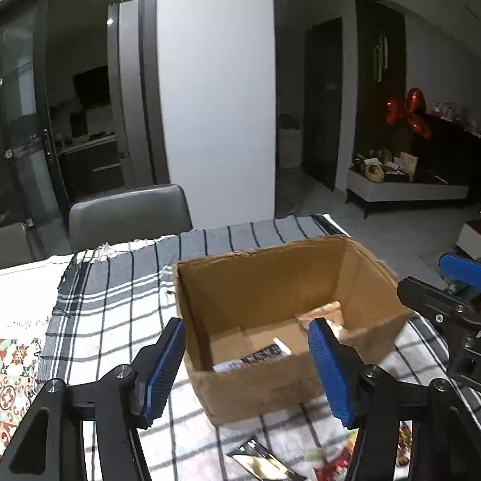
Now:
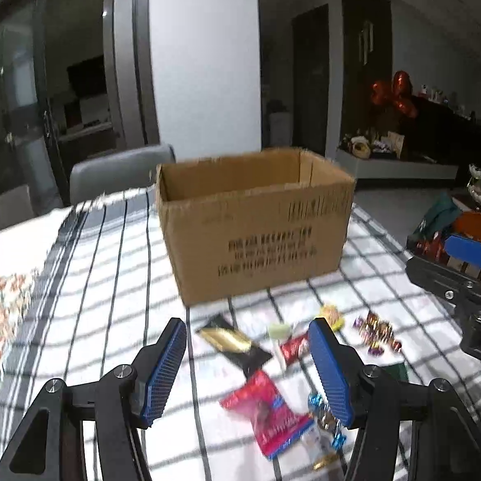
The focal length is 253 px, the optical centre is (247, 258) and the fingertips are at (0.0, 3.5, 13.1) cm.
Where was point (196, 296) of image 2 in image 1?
[226, 417]
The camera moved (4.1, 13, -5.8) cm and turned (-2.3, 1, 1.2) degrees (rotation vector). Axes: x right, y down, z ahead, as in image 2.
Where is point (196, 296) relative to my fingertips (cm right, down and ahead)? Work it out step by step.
In image 1: (226, 417)
Lens distortion: too large to triangulate
Estimated depth: about 31.6 cm
Right of the camera: about -6.5 cm
Down from the camera: about 4.9 cm
Offset = (right, down, depth) - fingertips = (-6.5, 4.9, 31.6) - (0.0, 3.5, 13.1) = (-6.5, 1.4, 18.5) cm
Between the fingers? no
